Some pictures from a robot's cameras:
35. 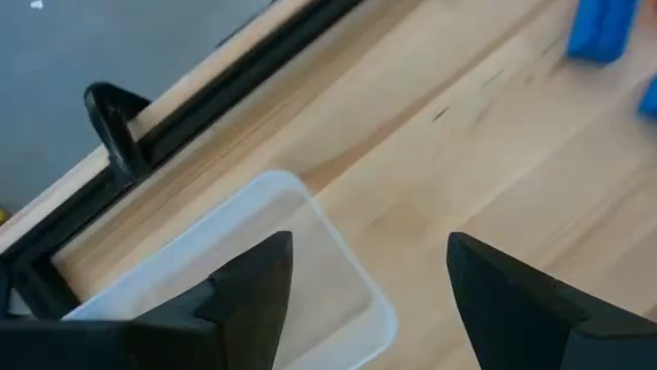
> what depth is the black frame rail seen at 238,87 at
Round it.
Approx. 28 centimeters.
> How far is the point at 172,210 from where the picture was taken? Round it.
Approx. 29 centimeters.
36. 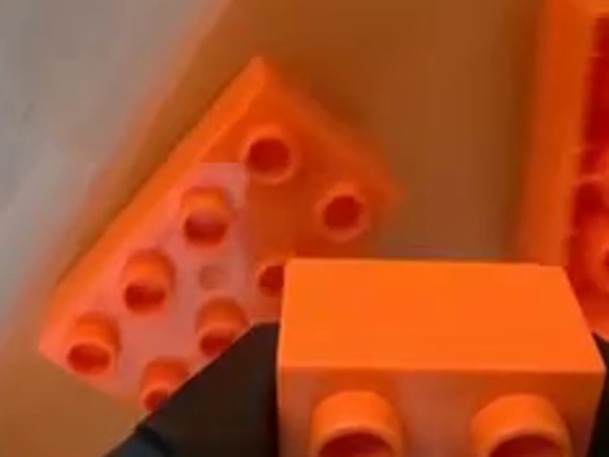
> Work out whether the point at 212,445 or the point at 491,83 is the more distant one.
The point at 491,83.
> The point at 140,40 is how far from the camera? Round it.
Approx. 15 centimeters.
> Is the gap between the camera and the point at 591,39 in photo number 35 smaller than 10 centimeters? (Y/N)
N.
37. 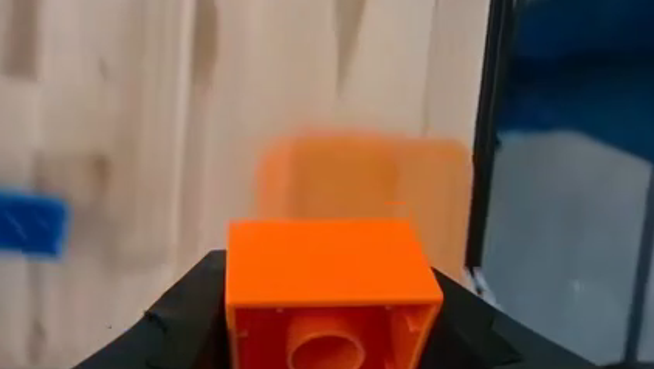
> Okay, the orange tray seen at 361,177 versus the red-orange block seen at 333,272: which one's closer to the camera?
The red-orange block.
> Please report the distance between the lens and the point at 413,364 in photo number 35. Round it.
Approx. 27 centimeters.
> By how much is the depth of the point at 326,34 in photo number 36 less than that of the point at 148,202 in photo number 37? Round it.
15 centimeters.
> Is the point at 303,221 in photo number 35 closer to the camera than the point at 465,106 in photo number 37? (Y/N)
Y.
